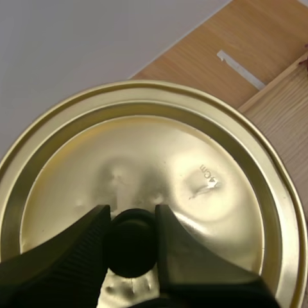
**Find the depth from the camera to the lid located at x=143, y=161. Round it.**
Roughly 0.14 m from the viewpoint.

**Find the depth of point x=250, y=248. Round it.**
Roughly 0.13 m from the viewpoint.

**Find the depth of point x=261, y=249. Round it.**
Roughly 0.13 m from the viewpoint.

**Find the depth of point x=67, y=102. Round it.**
Roughly 0.14 m from the viewpoint.

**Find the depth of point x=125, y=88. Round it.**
Roughly 0.14 m from the viewpoint.

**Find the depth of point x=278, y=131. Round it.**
Roughly 0.31 m from the viewpoint.

